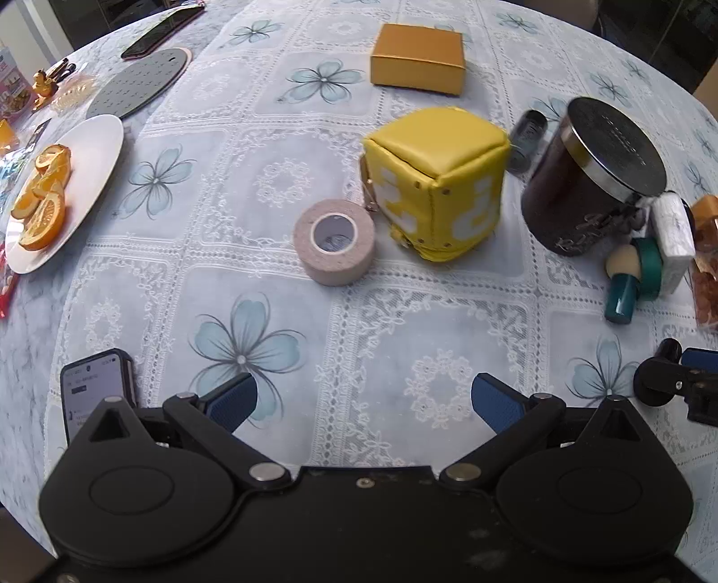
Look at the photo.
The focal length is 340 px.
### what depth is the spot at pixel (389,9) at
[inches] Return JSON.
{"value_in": 14}

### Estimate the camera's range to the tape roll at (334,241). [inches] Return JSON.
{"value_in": 8}

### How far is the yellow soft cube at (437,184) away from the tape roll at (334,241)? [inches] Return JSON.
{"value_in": 3}

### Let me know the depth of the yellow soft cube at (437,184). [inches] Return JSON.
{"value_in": 6}

